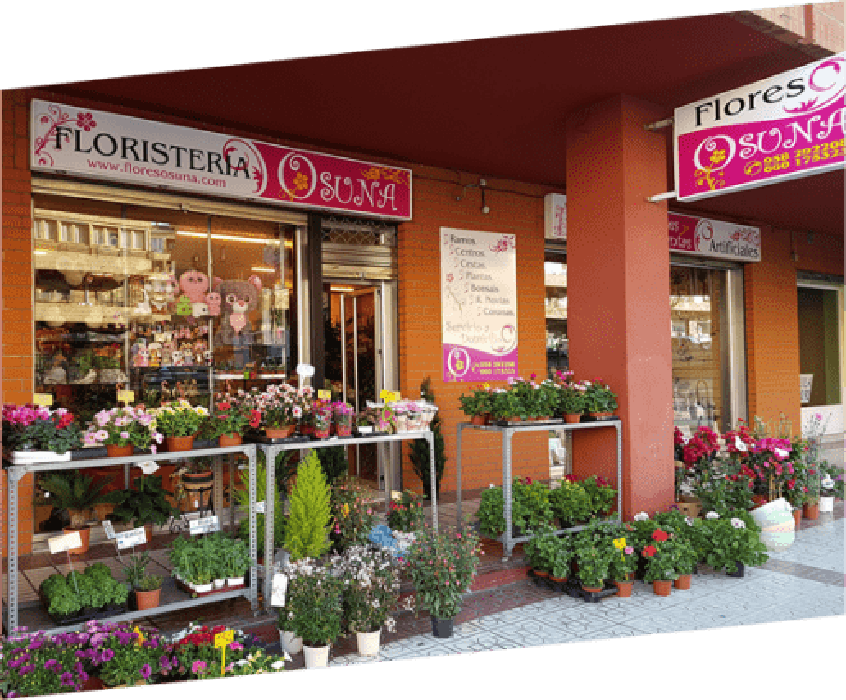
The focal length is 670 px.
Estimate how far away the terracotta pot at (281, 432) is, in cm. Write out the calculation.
Endpoints: (264, 434), (294, 431)
Physical size ≈ 20.8 cm
Size in pixels = √((294 - 264)² + (434 - 431)²) = 30 px
Distance from the camera = focal length · physical size / size in pixels = 670 · 20.8 / 30 = 464.5 cm
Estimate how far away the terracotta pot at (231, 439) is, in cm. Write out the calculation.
Endpoints: (218, 441), (242, 438)
Physical size ≈ 16.2 cm
Size in pixels = √((242 - 218)² + (441 - 438)²) = 24 px
Distance from the camera = focal length · physical size / size in pixels = 670 · 16.2 / 24 = 452.2 cm
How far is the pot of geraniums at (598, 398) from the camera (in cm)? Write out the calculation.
Endpoints: (599, 379), (599, 417)
Physical size ≈ 32.7 cm
Size in pixels = 417 - 379 = 38 px
Distance from the camera = focal length · physical size / size in pixels = 670 · 32.7 / 38 = 576.6 cm
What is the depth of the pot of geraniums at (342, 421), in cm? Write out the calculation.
Endpoints: (343, 401), (343, 437)
Physical size ≈ 26.5 cm
Size in pixels = 437 - 401 = 36 px
Distance from the camera = focal length · physical size / size in pixels = 670 · 26.5 / 36 = 493.2 cm
